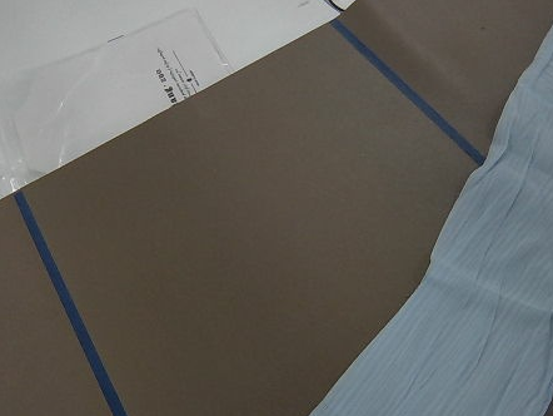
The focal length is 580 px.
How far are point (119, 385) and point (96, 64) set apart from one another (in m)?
0.513

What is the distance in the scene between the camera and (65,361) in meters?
0.503

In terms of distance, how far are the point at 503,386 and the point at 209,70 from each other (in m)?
0.549

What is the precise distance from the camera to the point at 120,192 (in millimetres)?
592

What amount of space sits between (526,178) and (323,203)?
0.188m

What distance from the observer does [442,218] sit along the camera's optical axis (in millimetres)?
539

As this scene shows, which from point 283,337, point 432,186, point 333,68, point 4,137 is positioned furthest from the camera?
point 4,137

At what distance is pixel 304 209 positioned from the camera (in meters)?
0.559

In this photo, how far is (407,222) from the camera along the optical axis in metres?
0.541

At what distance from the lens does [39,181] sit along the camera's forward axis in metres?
0.610

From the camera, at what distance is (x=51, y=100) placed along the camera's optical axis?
0.805 metres

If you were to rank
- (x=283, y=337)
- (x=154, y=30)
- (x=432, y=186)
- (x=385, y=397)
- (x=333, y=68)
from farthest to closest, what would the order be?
(x=154, y=30) > (x=333, y=68) > (x=432, y=186) > (x=283, y=337) > (x=385, y=397)

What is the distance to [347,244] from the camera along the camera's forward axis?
21.07 inches

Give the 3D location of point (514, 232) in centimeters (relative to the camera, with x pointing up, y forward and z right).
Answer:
(-2.2, 52.3, 21.1)

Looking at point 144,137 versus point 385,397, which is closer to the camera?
point 385,397

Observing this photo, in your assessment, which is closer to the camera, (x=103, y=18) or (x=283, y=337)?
(x=283, y=337)

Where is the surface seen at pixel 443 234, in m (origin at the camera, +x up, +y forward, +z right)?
(-0.025, 0.529, 0.150)

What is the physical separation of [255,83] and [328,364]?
1.058 feet

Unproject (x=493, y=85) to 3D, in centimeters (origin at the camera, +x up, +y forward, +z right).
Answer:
(12.5, 61.4, 22.3)

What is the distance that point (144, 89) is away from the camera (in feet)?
2.620

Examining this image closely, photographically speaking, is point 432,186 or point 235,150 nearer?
point 432,186

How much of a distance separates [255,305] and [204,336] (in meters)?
0.053

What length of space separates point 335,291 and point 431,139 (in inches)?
7.39
